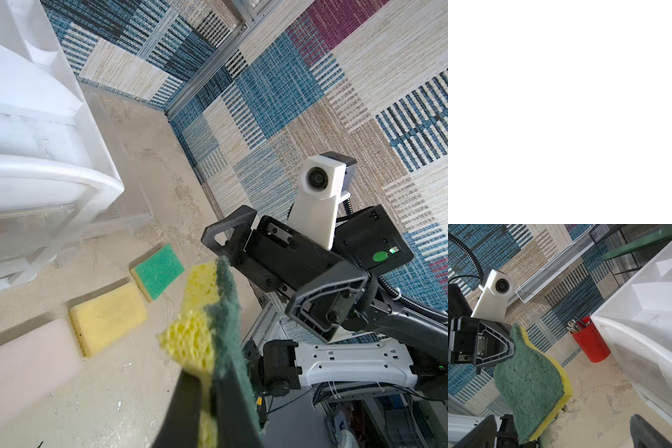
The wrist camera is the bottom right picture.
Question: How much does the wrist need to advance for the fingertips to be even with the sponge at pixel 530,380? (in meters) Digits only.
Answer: 0.059

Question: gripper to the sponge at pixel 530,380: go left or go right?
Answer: left

